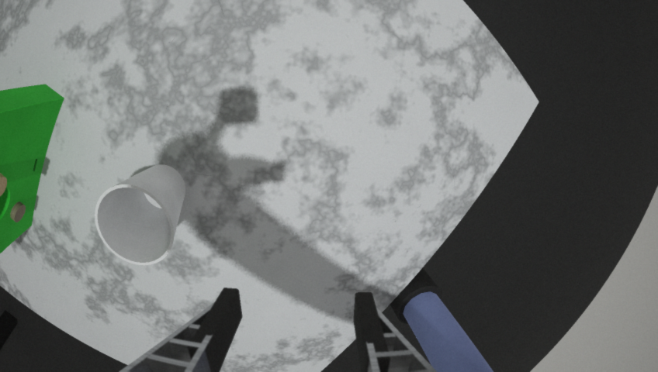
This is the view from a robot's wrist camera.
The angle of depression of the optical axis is 66 degrees.
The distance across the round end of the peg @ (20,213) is 2.7 centimetres.
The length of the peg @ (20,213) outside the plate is 0.9 centimetres.
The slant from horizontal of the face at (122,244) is 83 degrees.
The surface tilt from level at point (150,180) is 83 degrees.
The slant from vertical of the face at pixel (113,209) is 7 degrees.
